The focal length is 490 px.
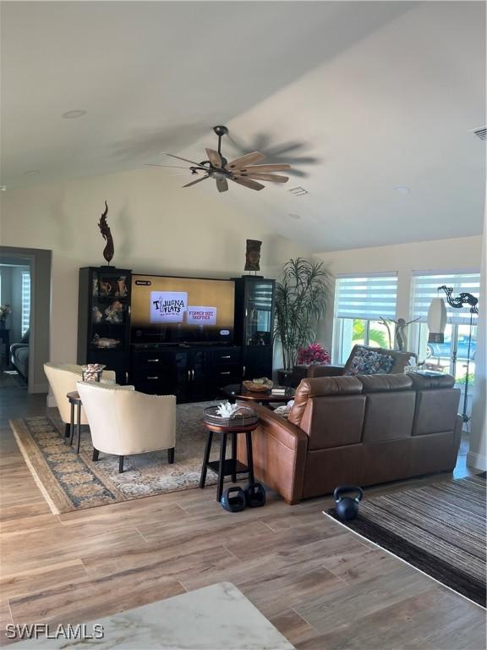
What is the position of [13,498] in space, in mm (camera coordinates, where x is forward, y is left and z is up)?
(3645, 1724, -1294)

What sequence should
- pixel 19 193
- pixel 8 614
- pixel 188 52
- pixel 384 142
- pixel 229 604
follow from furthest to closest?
pixel 19 193, pixel 384 142, pixel 188 52, pixel 8 614, pixel 229 604

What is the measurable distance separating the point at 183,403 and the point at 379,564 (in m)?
4.46

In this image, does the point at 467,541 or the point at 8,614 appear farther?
the point at 467,541

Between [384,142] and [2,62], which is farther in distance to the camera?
[384,142]

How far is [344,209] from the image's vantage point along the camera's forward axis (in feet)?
21.1

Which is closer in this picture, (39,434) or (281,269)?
(39,434)

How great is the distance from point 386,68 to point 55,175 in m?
4.00

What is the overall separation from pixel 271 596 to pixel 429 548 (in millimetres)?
1173

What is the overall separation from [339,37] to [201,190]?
14.5 feet

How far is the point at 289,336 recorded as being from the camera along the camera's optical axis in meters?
8.20

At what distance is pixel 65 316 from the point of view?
261 inches

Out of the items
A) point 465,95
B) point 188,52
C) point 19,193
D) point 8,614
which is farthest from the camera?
point 19,193

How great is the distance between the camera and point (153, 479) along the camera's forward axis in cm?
407

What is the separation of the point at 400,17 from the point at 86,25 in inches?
81.5

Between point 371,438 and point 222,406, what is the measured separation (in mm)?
1248

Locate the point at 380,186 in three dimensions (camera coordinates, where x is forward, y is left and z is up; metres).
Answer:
(5.52, -1.55, 1.57)

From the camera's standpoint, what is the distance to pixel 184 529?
324 centimetres

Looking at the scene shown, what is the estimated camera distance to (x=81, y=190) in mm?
6668

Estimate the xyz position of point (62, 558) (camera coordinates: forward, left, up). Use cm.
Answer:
(286, 106, -137)

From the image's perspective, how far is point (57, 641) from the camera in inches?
33.3

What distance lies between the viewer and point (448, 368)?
6.26 meters

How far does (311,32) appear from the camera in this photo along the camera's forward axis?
3.14m
